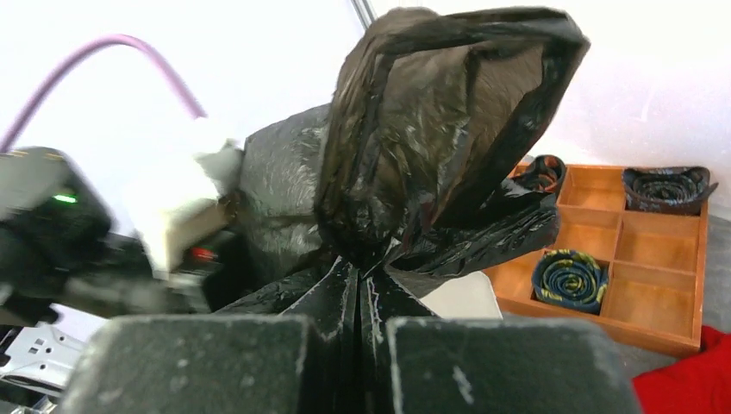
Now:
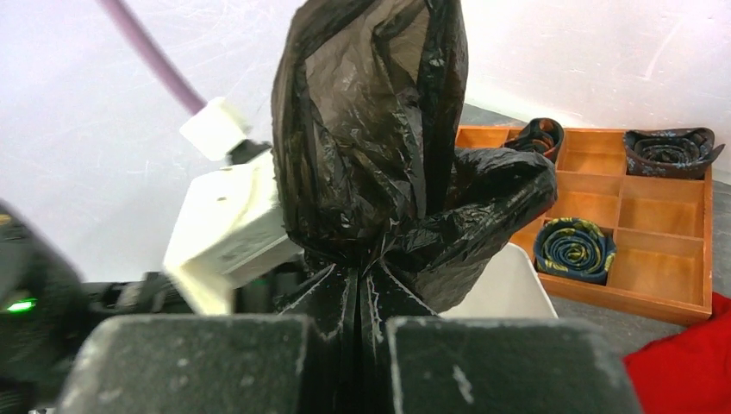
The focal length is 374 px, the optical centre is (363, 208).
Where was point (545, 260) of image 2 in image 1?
[542, 289]
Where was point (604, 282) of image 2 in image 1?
[598, 312]
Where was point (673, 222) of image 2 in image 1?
[673, 256]
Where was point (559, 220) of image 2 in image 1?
[558, 252]
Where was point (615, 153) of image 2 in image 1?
[617, 188]
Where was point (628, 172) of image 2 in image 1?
[627, 207]
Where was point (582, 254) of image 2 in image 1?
[579, 284]
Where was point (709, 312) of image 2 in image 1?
[697, 345]
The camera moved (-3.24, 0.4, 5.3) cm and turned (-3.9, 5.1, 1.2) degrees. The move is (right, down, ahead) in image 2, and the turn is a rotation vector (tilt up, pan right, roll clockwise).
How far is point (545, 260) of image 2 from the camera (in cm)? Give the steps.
Same point in image 1: (542, 289)
Lens distortion: small
Without the rotation = (542, 289) rotated by (3.9, -5.1, -1.2) degrees = (502, 257)
Parallax in x = 502 - 545 = -43 px
Pixels from centre = 502 - 363 = 139 px
Depth = (focal length * move right - pixels from centre * move ahead) / parallax = (374 * (-3.24) - 139 * 5.3) / (-43) = (-1211.76 - 736.7) / (-43) = -1948.46 / (-43) = 45.3 cm
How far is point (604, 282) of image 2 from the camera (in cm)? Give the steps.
Same point in image 1: (598, 312)
Lens distortion: small
Without the rotation = (598, 312) rotated by (3.9, -5.1, -1.2) degrees = (552, 276)
Parallax in x = 552 - 604 = -52 px
Pixels from centre = 552 - 363 = 189 px
Depth = (focal length * move right - pixels from centre * move ahead) / parallax = (374 * (-3.24) - 189 * 5.3) / (-52) = (-1211.76 - 1001.7) / (-52) = -2213.46 / (-52) = 42.6 cm
